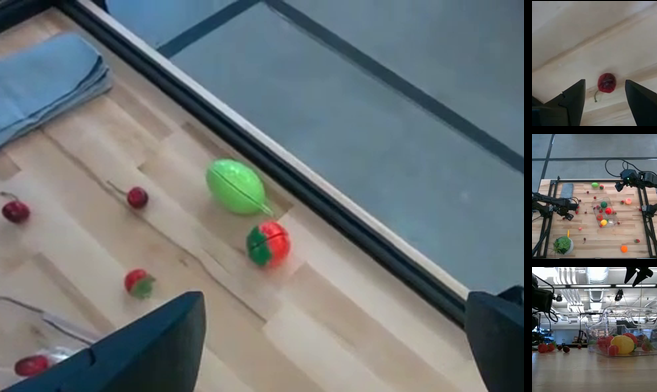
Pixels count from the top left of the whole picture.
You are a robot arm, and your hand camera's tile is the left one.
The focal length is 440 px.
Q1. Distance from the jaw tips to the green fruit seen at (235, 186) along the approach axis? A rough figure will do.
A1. 0.34m

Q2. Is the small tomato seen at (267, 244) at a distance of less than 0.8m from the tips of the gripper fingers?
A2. yep

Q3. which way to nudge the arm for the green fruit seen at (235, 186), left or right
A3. left

